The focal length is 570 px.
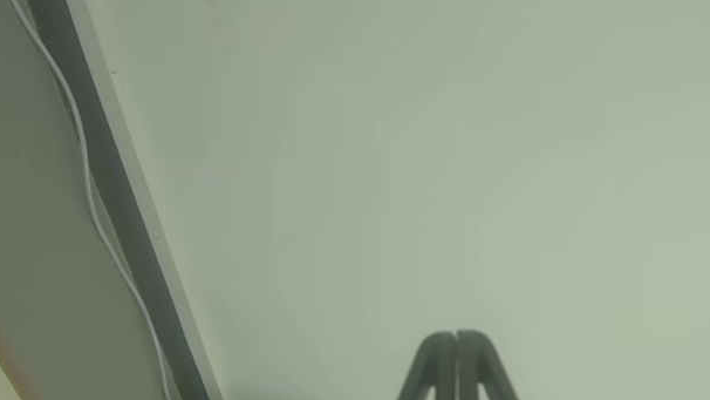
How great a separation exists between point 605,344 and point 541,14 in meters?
0.444

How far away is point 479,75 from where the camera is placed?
68.0cm

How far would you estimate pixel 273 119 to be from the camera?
760mm

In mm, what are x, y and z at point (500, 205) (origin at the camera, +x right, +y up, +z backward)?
(186, -5, -727)

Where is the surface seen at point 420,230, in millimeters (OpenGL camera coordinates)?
(87, -39, -765)

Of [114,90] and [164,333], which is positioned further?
[164,333]

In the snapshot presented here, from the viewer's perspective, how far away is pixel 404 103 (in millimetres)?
713

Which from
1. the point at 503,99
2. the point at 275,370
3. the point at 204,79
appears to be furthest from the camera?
the point at 275,370

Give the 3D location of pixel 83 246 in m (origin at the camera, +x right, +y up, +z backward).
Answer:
(-0.337, -0.063, -0.795)

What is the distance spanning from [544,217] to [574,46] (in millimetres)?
205

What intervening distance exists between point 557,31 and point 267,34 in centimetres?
32.7

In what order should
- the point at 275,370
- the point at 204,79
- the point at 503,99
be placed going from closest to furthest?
1. the point at 503,99
2. the point at 204,79
3. the point at 275,370

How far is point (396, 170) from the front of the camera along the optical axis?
744 mm

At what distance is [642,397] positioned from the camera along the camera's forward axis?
30.21 inches

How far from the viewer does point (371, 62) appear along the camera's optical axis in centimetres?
70.5

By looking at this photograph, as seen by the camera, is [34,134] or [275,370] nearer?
[34,134]

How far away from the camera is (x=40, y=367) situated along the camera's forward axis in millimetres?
690

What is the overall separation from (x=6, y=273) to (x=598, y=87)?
0.680 metres

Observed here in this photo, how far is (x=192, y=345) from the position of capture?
903 millimetres

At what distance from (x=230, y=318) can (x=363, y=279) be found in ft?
0.725

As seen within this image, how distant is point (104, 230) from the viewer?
2.737ft

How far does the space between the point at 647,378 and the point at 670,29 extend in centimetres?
47.4

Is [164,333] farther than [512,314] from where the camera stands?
Yes
